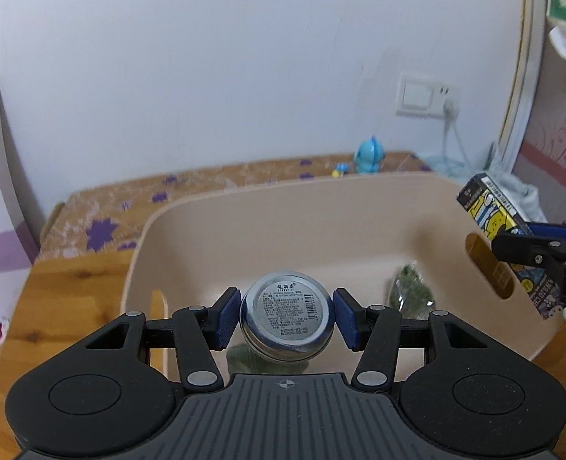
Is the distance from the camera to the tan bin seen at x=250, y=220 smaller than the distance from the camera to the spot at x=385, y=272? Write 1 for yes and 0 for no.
1
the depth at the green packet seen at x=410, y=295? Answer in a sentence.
The range from the camera to the green packet seen at x=410, y=295 is 26.5cm.
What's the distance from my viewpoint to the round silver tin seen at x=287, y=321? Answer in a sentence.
The round silver tin seen at x=287, y=321 is at a depth of 13.1cm.
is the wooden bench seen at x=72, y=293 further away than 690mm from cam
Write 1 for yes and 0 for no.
0
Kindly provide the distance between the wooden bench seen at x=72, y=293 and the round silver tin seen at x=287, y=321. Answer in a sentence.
The Euclidean distance from the wooden bench seen at x=72, y=293 to the round silver tin seen at x=287, y=321 measures 31.4cm.
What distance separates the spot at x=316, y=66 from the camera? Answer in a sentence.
The spot at x=316, y=66 lies at roughly 44.1cm from the camera.
